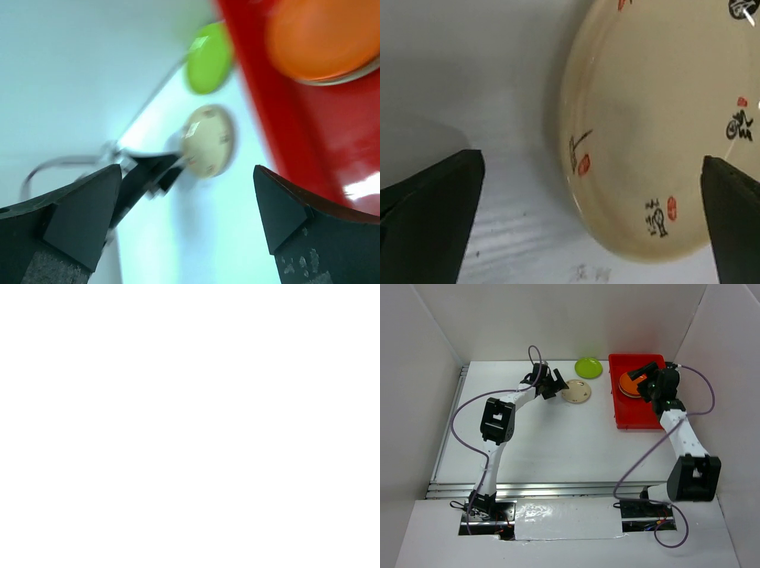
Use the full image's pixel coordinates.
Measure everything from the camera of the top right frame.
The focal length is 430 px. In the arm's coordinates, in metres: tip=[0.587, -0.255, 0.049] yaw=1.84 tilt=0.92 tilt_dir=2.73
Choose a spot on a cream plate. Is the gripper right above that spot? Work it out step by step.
Cream plate: at (678, 94)
Where the gripper would land: (566, 153)
Error right in the picture ≈ 0.071 m
Error up in the picture ≈ 0.014 m
Picture right, in the arm's axes = (cos(yaw), sin(yaw)) = (cos(1.84), sin(1.84)) = (-0.266, 0.964)
Picture up, in the arm's axes = (-sin(yaw), cos(yaw)) = (-0.964, -0.266)
Move = error right × picture right + error up × picture up = 0.071 × (-0.266, 0.964) + 0.014 × (-0.964, -0.266) = (-0.032, 0.065) m
Goal = tip + move = (0.587, -0.255) + (-0.032, 0.065) = (0.555, -0.190) m
Length of the move = √((-0.032)² + 0.065²) = 0.072 m
Lined up (within 0.02 m)? 0.072 ≥ 0.02, so no
